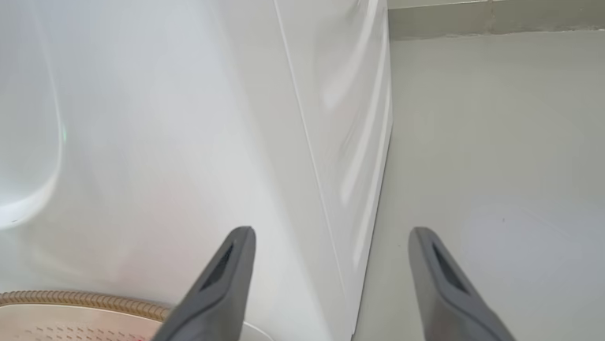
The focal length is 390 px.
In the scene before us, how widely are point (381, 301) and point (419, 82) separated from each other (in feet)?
1.582

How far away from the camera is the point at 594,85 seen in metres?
0.645

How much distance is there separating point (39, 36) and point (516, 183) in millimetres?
537

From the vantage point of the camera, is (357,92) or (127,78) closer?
(127,78)

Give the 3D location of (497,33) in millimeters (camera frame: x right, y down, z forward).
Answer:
(422, -297, 850)

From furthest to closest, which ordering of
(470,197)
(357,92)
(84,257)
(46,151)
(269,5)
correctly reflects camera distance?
(470,197) > (357,92) > (84,257) > (46,151) > (269,5)

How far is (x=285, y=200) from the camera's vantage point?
0.664 ft

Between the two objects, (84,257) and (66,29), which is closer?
(66,29)

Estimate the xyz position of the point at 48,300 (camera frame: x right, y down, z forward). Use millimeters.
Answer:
(-229, 117, 344)

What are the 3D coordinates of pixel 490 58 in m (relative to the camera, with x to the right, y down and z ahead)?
(0.373, -0.222, 0.777)

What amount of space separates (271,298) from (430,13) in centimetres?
79.3

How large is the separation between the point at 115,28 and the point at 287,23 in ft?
0.263

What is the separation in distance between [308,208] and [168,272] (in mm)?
122

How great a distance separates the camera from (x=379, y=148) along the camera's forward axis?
19.99 inches

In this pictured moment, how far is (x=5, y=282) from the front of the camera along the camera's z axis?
1.292 feet

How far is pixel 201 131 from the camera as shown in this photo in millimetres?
176

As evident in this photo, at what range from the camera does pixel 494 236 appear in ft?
1.511

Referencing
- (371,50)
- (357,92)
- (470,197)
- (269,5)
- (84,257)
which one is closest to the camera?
(269,5)

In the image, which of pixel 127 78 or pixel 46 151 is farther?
pixel 46 151

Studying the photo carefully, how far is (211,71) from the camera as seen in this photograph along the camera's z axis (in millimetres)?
153

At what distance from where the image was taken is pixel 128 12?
0.479 ft

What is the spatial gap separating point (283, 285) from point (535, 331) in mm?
285

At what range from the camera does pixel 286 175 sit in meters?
0.203
